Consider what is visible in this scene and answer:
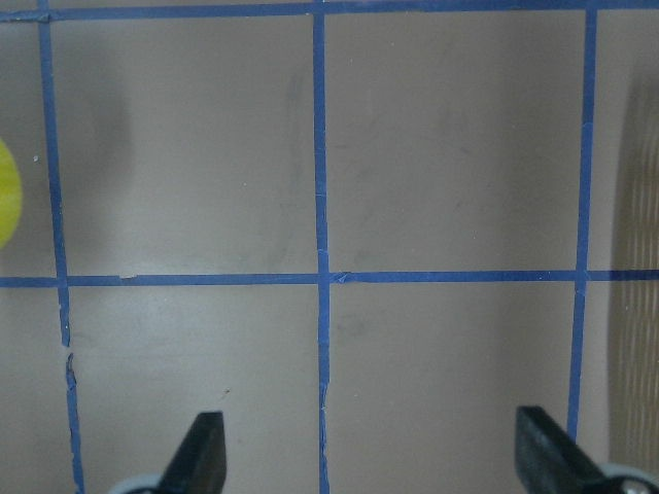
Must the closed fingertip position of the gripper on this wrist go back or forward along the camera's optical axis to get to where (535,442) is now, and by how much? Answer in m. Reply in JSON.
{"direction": "back", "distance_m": 0.030}

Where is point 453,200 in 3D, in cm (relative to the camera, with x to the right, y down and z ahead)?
(11.1, -4.3, 43.5)

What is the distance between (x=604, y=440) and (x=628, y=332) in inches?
4.33

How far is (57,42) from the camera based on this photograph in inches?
16.56

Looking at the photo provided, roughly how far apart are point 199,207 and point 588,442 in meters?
0.436

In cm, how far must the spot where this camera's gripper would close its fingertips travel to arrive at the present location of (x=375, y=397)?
31.5

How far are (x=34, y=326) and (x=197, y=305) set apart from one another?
0.158 m

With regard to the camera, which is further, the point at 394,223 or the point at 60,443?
the point at 60,443

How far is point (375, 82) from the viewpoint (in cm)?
42.2

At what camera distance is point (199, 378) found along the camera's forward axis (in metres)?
0.460

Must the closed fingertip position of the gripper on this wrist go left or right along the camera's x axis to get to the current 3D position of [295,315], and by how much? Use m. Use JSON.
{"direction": "left", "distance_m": 0.046}

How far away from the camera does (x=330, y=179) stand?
434 mm

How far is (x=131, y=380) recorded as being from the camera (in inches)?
18.16

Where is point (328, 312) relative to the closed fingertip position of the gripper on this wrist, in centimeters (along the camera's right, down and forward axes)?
(-1.4, 0.4, 29.0)

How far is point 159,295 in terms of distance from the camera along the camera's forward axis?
45.0 centimetres

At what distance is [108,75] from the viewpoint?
0.424 meters

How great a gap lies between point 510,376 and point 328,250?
8.29 inches

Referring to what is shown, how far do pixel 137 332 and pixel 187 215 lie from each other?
123 mm

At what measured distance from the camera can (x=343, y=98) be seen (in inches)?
16.70

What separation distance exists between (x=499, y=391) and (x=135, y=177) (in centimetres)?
39.6

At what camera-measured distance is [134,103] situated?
0.427 metres

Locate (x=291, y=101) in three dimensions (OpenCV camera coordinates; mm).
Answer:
(-35, -129, 425)

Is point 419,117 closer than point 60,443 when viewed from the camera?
Yes

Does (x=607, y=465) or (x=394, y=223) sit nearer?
(x=394, y=223)

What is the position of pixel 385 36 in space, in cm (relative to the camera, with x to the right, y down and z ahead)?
(4.7, -18.3, 41.7)
